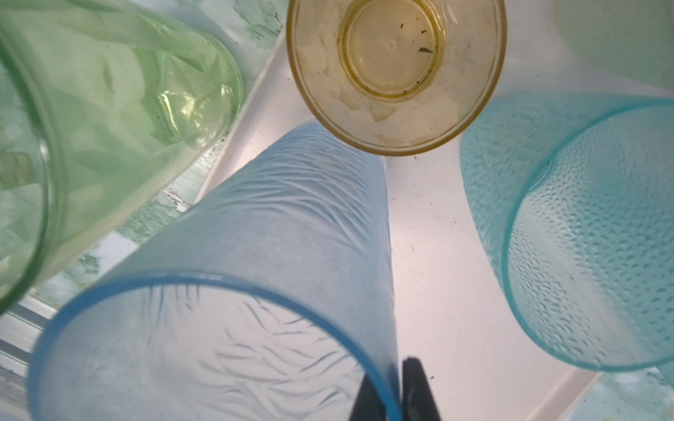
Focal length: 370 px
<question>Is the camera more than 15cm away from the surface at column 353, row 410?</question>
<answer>No</answer>
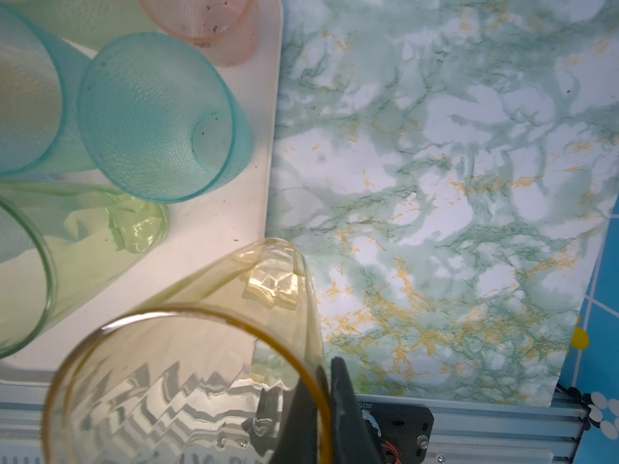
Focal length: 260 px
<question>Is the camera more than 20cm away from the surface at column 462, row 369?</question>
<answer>Yes</answer>
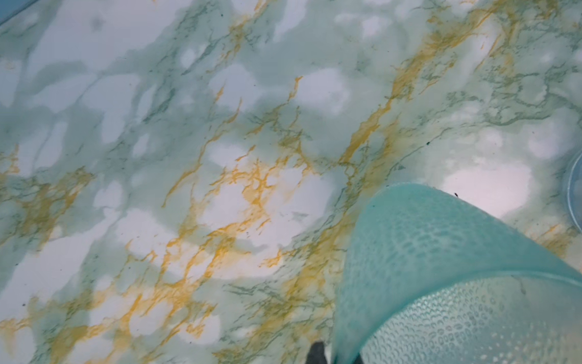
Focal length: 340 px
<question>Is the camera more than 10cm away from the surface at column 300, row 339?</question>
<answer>Yes</answer>
